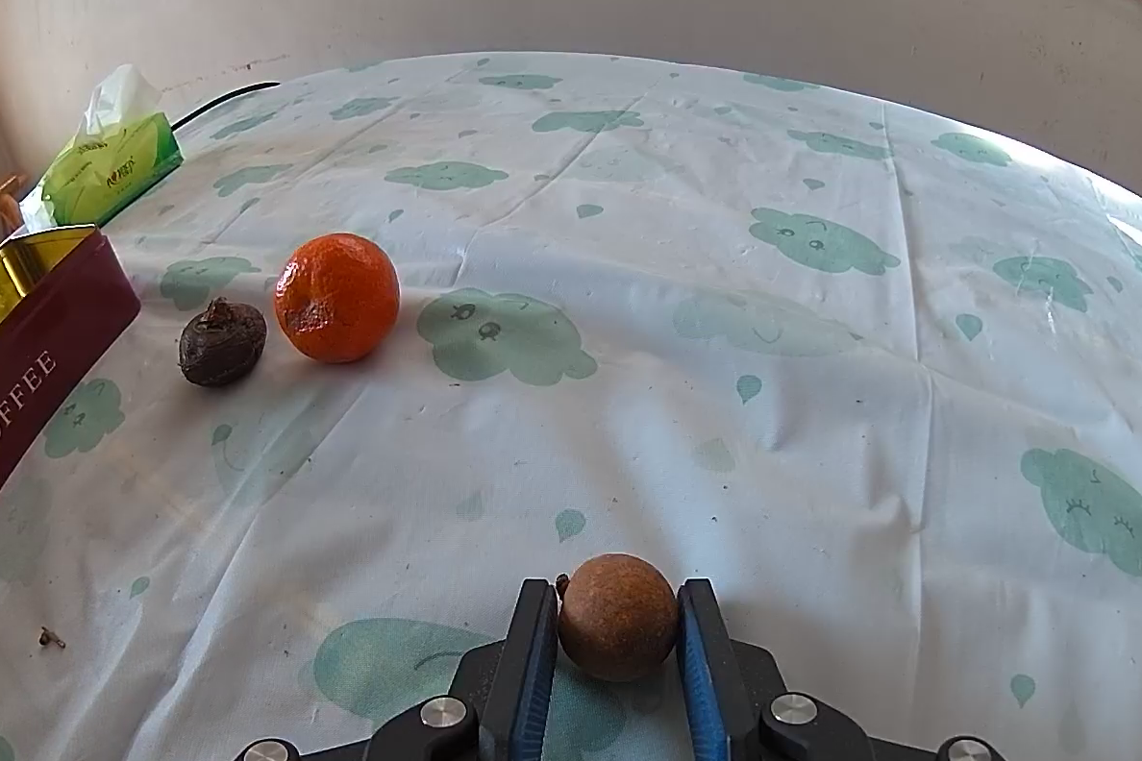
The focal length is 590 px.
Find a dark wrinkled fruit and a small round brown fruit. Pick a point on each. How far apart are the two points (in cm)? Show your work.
Dark wrinkled fruit: at (219, 345), depth ≈ 17.0 cm
Small round brown fruit: at (619, 601), depth ≈ 10.9 cm
Offset across the image ≈ 15.1 cm
Depth offset = 17.0 − 10.9 = 6.1 cm
Straight-line distance = √(offset across the image² + depth offset²) = √(15.1² + 6.1²) = 16.3 cm
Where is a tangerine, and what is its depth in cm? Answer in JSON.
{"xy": [336, 288], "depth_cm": 16.2}
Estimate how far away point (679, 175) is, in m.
0.268
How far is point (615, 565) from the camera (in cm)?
11.6
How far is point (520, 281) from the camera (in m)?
0.203
